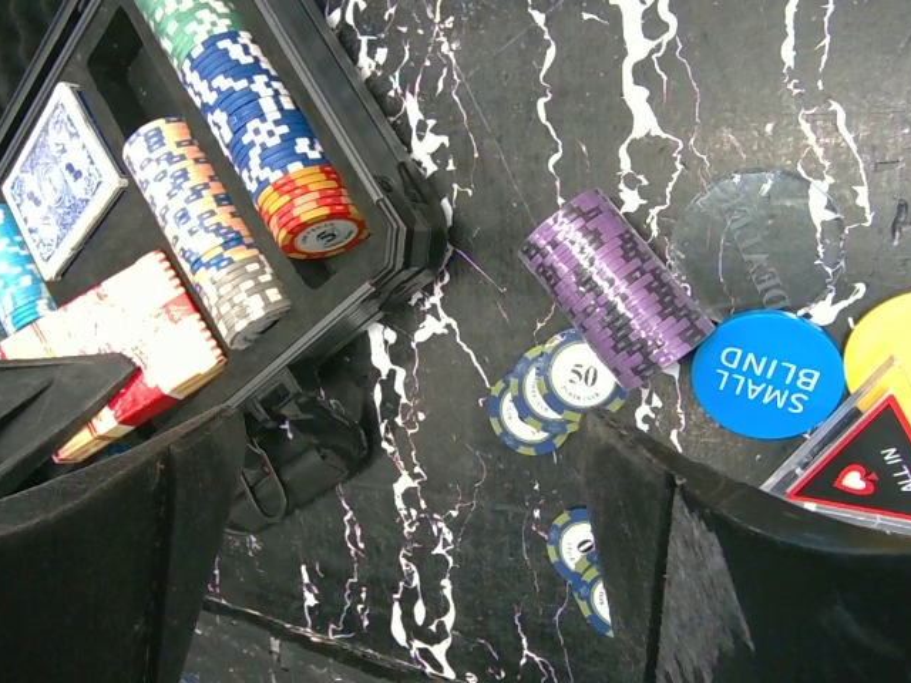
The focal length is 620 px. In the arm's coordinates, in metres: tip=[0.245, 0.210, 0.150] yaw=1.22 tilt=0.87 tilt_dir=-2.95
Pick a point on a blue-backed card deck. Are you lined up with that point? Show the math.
Blue-backed card deck: at (63, 185)
Spot straight below the gripper: (573, 349)
Gap right in the image ~ -0.263 m
Gap up in the image ~ 0.075 m
Image right, in the arm's axes = (cos(yaw), sin(yaw)) = (cos(1.22), sin(1.22)) = (0.344, 0.939)
Image up, in the arm's axes = (-sin(yaw), cos(yaw)) = (-0.939, 0.344)
Move = gap right * image right + gap up * image up = -0.263 * (0.344, 0.939) + 0.075 * (-0.939, 0.344) = (-0.161, -0.221) m
Target = tip + move = (0.245, 0.210) + (-0.161, -0.221) = (0.084, -0.011) m
Distance to move = sqrt((-0.161)**2 + (-0.221)**2) = 0.273 m
Lined up (within 0.02 m)? 0.273 >= 0.02, so no
